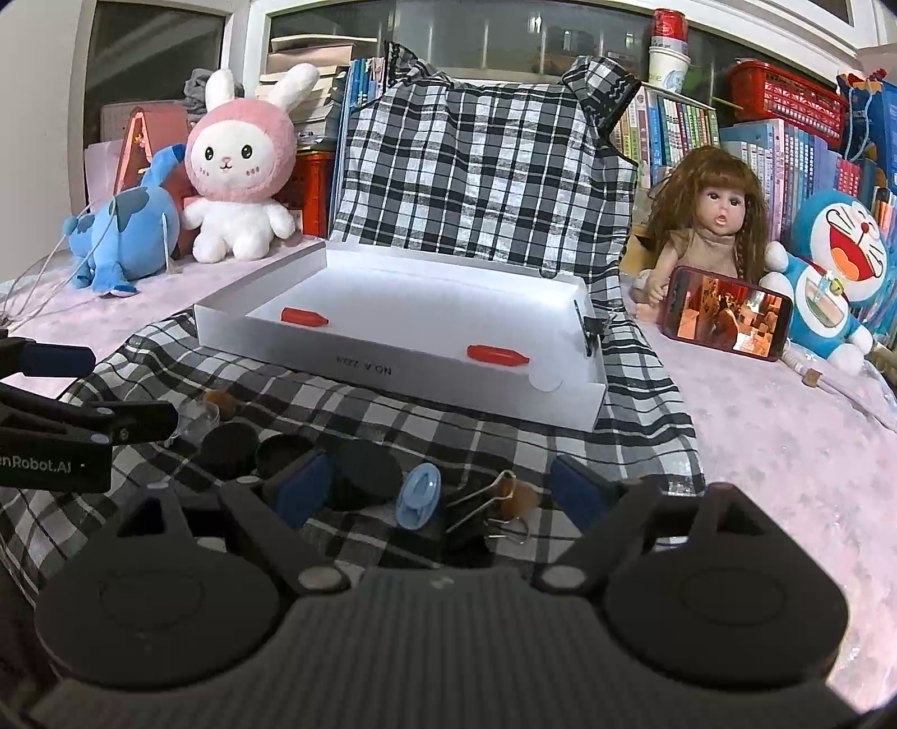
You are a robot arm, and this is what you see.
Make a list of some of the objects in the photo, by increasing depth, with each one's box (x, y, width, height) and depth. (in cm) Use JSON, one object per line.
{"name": "black binder clip", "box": [445, 470, 85, 80], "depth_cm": 17.0}
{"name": "blue oval plastic object", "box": [396, 463, 45, 67], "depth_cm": 18.1}
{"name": "black round object", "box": [328, 440, 76, 71], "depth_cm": 18.7}
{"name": "black round object", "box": [198, 422, 61, 59], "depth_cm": 19.0}
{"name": "black round object", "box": [255, 433, 59, 46], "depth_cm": 20.0}
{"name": "black binder clip", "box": [573, 300, 34, 57], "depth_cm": 30.5}
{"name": "red plastic object", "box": [467, 344, 63, 23], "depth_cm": 30.8}
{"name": "red plastic object", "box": [281, 307, 48, 20], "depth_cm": 33.7}
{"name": "white cardboard box", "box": [195, 242, 411, 189], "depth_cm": 34.3}
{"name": "smartphone", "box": [660, 266, 132, 95], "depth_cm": 38.8}
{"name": "brown-haired doll", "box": [631, 146, 137, 173], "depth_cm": 39.8}
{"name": "blue plush toy", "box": [63, 145, 123, 152], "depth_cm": 39.9}
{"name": "pink white bunny plush", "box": [182, 64, 137, 199], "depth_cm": 45.1}
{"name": "red plastic object", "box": [274, 153, 61, 85], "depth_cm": 58.4}

